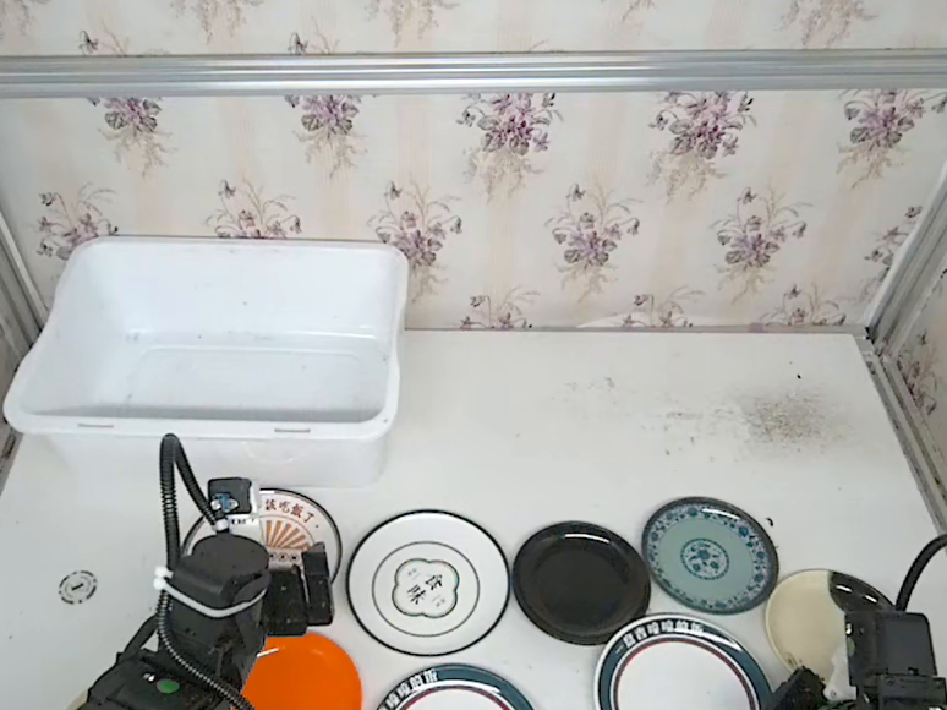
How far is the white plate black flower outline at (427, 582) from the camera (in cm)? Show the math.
Opposite edges: (371, 526), (483, 638)
True span ≈ 17.7 cm
Span in the image = √((483 - 371)² + (638 - 526)²) = 158 px
Focal length ≈ 890 px
Depth = focal length × true span / span in the image = 890 × 17.7 / 158 = 99.7 cm
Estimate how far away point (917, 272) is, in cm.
119.4
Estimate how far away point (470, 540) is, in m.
1.01
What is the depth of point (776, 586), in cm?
97.4
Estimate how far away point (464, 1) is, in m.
0.97
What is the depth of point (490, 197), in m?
1.16
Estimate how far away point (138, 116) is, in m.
1.07
